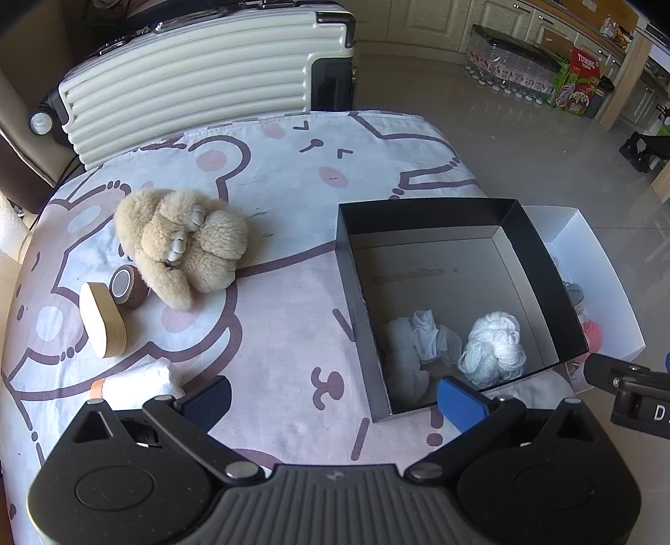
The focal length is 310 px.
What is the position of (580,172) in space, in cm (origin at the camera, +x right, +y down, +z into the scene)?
(82.7, -45.2, 73.9)

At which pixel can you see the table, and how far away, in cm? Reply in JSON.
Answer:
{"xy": [284, 318], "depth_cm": 28.2}

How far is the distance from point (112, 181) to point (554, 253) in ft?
2.719

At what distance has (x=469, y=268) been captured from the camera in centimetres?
31.4

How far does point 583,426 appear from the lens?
6.7 cm

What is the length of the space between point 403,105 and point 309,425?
0.910 m

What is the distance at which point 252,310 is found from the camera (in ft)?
0.933

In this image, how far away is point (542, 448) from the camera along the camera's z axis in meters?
0.060

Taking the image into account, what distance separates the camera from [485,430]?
7.5 cm

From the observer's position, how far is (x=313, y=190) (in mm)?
354

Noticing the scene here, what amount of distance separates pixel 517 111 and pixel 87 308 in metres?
1.366

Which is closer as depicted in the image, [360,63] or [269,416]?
[269,416]

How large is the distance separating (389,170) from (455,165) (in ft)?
0.356

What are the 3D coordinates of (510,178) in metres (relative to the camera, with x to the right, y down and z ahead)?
(0.448, -0.326, 0.660)

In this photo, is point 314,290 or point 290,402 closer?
point 290,402

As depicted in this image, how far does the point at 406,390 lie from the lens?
0.744 feet

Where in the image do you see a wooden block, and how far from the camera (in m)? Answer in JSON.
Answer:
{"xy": [103, 321], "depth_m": 0.231}

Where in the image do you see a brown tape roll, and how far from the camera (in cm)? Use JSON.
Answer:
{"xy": [126, 287], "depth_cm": 26.1}

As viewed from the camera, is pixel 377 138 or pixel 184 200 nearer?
pixel 184 200

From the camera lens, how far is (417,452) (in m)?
0.235

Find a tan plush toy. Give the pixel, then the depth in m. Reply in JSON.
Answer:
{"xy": [184, 242], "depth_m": 0.252}
